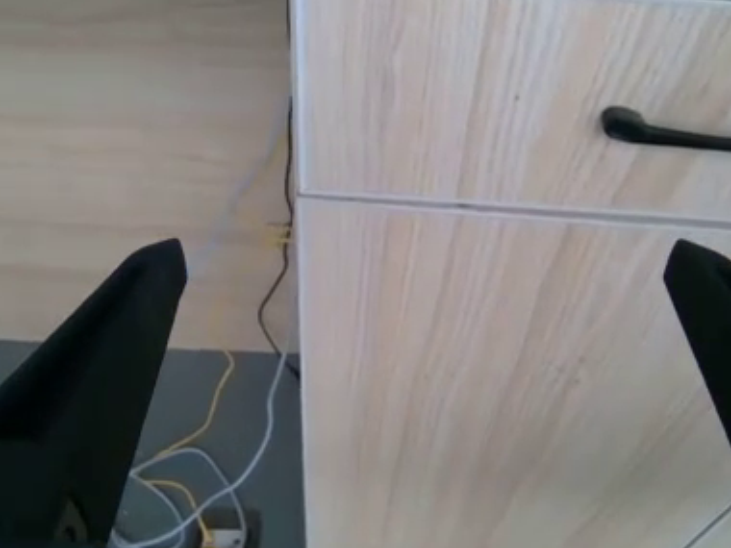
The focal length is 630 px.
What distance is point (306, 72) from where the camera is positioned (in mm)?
287

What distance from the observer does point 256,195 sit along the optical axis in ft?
3.37

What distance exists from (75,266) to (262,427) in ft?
1.47

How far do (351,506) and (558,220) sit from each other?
0.40 meters

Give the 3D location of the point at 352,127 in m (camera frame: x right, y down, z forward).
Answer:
(-0.005, -0.069, 0.305)

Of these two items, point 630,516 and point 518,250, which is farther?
point 630,516

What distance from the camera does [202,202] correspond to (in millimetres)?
1050

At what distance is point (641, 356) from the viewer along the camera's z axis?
416 mm

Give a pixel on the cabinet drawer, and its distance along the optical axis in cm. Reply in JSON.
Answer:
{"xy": [541, 83], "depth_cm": 28.1}

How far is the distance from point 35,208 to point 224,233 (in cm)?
31.2

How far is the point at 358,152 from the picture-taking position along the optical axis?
0.32 metres

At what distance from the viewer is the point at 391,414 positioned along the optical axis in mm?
489

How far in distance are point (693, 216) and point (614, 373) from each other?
0.466 feet

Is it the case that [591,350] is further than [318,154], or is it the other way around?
[591,350]

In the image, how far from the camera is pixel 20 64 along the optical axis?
89.9 centimetres

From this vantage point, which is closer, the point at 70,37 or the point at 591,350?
the point at 591,350

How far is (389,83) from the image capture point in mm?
286

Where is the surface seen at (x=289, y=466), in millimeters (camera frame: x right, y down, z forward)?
(-135, 348, 1160)
